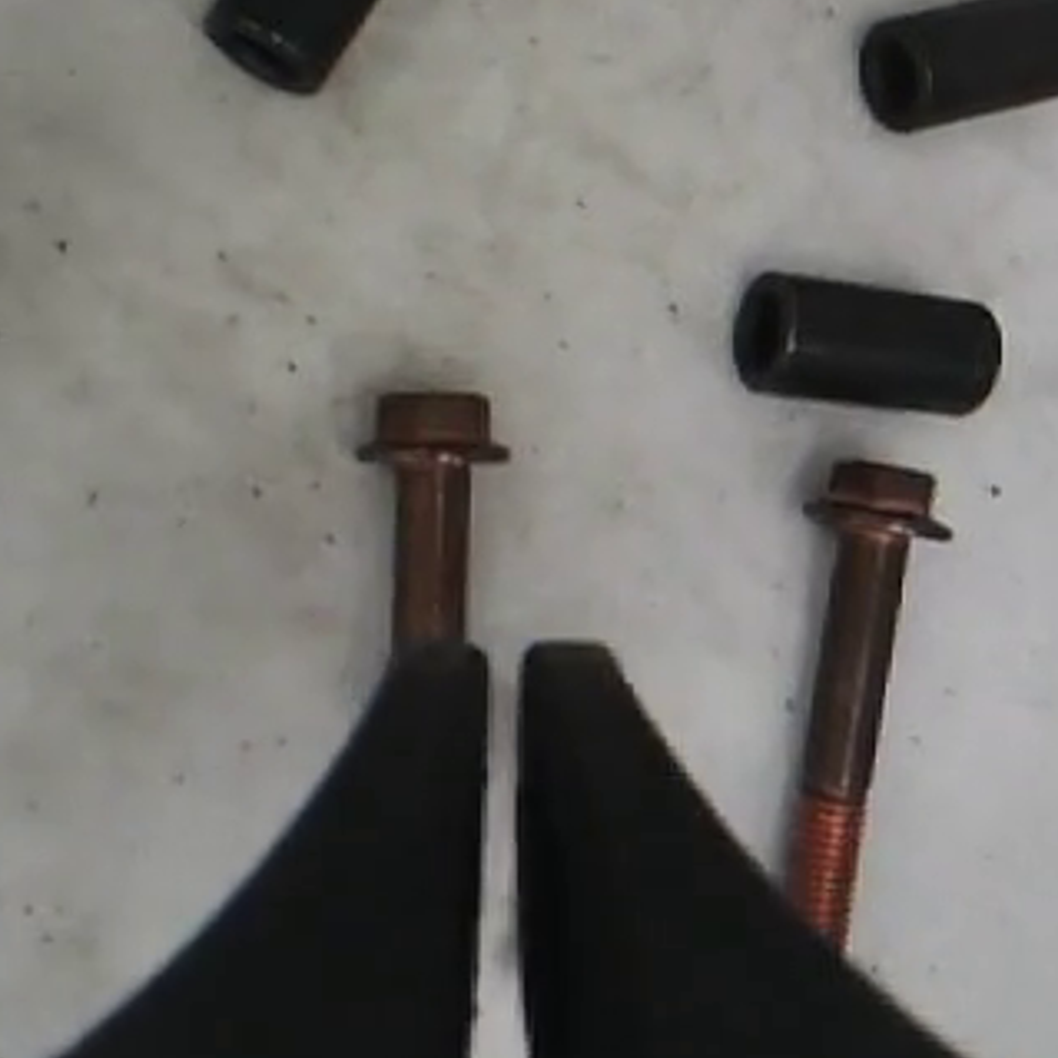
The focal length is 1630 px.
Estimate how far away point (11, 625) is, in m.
0.20
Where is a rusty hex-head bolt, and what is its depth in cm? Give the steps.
Position in the image: (873, 505)
Edges: (789, 876), (893, 468)
Apparent span = √((893 − 789)² + (876 − 468)²) = 421 px
True span ≈ 5.7 cm
Distance = focal length × true span ÷ apparent span = 1630 × 5.7 ÷ 421 = 22.1 cm
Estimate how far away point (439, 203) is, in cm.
22.5
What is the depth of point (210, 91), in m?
0.22
